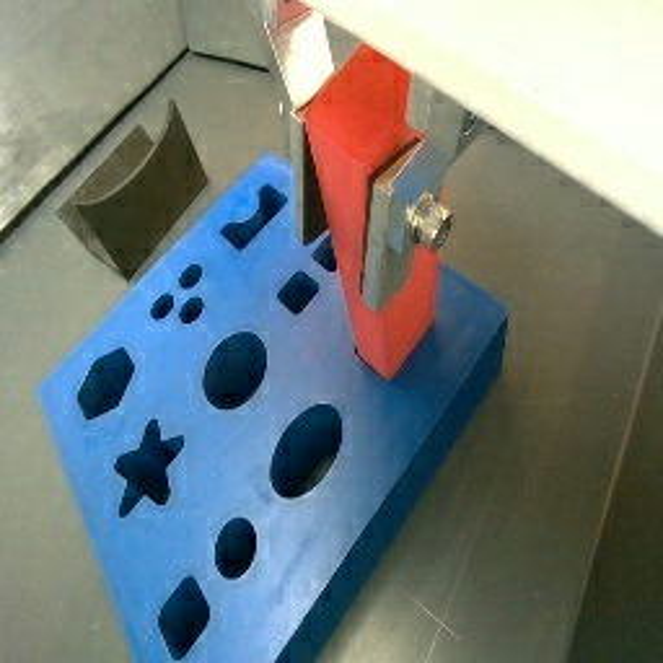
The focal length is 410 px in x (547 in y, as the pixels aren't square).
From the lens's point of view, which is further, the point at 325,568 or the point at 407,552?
the point at 407,552

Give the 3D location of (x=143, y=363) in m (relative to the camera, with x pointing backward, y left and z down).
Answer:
(-0.271, 0.121, 0.015)

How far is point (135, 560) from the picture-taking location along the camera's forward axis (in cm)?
21.0

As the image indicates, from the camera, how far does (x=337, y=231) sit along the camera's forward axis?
154mm

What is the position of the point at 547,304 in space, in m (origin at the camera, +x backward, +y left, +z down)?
(-0.276, -0.153, -0.015)

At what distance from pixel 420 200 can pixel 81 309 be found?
0.39 metres

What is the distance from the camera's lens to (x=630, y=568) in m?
0.19

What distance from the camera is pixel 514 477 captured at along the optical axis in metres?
0.23

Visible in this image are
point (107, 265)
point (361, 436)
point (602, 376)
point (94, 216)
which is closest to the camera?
point (361, 436)

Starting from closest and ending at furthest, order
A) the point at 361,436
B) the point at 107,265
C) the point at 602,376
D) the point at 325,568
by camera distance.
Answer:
the point at 325,568
the point at 361,436
the point at 602,376
the point at 107,265

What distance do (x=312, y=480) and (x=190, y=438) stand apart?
78 millimetres

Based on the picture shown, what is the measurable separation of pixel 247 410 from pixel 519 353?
17.7cm

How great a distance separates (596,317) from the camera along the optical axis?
0.862ft

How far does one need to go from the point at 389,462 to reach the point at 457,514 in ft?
0.17

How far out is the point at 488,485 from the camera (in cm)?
23.3

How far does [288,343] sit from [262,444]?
54 mm

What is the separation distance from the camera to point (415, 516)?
235 mm

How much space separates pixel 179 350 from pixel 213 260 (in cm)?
6.0

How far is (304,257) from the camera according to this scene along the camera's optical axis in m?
0.28

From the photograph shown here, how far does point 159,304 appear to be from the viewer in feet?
0.97

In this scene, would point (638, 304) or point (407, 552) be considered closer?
point (407, 552)

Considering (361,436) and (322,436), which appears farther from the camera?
(322,436)

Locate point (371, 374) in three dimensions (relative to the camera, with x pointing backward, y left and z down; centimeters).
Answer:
(-23.6, -2.8, 1.7)
